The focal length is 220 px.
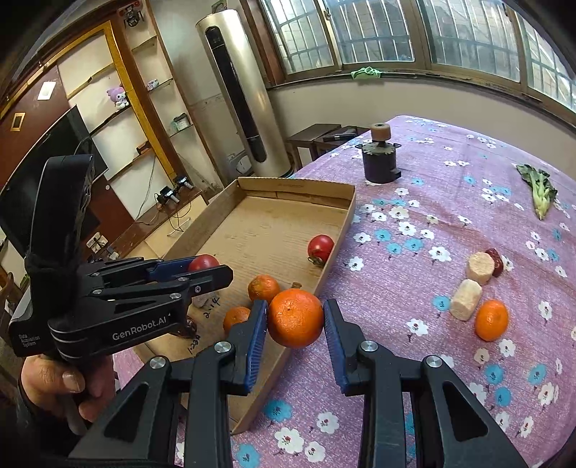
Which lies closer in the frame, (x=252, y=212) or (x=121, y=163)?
(x=252, y=212)

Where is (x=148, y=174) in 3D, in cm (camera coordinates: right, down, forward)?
(-129.4, -65.5, 159.0)

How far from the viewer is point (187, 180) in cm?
166.7

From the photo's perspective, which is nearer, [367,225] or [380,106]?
[367,225]

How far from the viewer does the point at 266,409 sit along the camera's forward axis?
0.154 metres

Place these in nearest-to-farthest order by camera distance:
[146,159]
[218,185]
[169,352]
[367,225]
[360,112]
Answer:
[169,352] → [367,225] → [360,112] → [146,159] → [218,185]

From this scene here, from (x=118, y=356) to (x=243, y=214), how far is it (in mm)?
299

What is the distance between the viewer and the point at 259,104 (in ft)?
4.983

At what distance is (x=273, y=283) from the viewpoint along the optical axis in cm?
21.4

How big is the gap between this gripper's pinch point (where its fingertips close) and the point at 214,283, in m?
0.068

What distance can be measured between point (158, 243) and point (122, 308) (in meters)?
1.706

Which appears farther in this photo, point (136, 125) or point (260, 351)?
point (136, 125)

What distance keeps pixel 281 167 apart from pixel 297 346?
6.623 ft

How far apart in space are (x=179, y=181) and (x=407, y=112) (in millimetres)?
1771

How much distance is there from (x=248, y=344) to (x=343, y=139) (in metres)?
1.364

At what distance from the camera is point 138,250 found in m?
1.396

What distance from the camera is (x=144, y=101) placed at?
117.6cm

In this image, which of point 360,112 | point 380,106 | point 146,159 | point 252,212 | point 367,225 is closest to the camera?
point 367,225

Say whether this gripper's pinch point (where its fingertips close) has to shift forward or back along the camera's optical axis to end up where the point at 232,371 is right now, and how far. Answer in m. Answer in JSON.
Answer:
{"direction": "back", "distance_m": 0.060}

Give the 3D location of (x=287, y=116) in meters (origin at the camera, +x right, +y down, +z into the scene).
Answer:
(-0.054, -1.208, 1.779)

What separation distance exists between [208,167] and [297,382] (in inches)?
81.59

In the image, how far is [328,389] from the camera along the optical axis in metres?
0.156

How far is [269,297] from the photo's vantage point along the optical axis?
207 mm

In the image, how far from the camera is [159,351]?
0.208m

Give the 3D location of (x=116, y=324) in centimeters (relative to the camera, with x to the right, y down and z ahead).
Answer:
(-8.3, 3.6, 7.4)

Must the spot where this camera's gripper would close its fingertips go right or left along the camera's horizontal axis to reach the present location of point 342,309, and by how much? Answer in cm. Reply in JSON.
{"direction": "right", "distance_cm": 4.6}

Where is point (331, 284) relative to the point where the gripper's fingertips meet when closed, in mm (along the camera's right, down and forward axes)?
(38, 2, 100)
